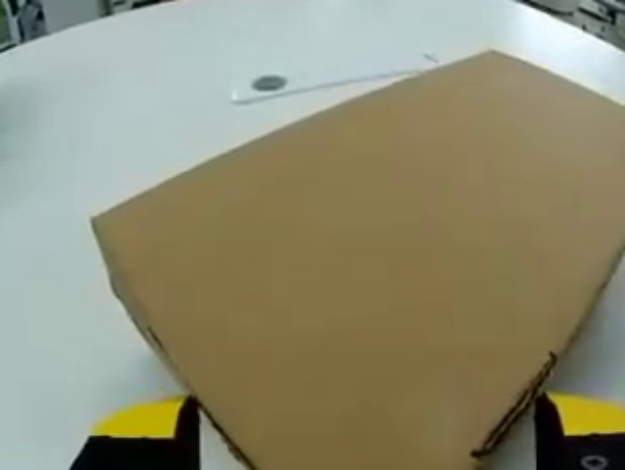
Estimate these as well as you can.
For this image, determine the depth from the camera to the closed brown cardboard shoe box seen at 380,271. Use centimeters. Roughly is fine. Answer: 13 centimeters.
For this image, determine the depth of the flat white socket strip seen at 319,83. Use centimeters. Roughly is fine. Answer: 45 centimeters.
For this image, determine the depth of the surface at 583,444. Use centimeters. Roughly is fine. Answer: 7 centimeters.
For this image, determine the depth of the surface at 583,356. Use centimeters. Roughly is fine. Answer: 20 centimeters.
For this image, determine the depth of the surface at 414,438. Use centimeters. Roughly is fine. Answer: 9 centimeters.
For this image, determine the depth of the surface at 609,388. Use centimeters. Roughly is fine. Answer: 18 centimeters.
